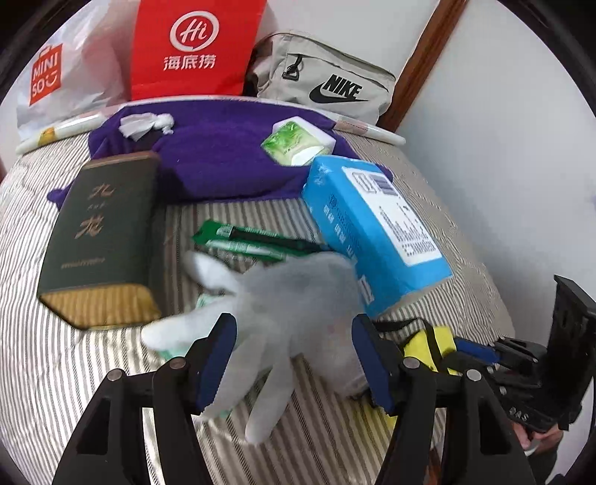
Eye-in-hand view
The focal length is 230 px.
From the white glove located at column 282, row 320 to the surface at column 452, row 180 it is 62.8cm.
From the surface at column 133, row 306 to the surface at column 341, row 308 it is 14.1cm.
From the surface at column 386, row 393 to the surface at column 419, row 248 it is 14.2cm.
